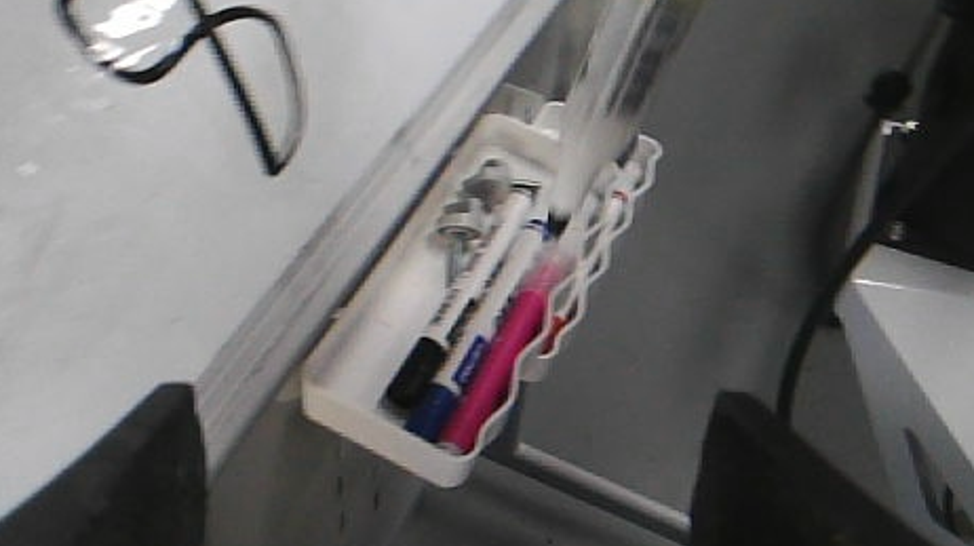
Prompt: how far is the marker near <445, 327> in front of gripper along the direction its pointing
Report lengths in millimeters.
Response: 335 millimeters

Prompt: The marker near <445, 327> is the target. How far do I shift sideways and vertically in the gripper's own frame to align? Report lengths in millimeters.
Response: left: 1 millimeter and down: 172 millimeters

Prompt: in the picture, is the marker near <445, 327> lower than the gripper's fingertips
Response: no

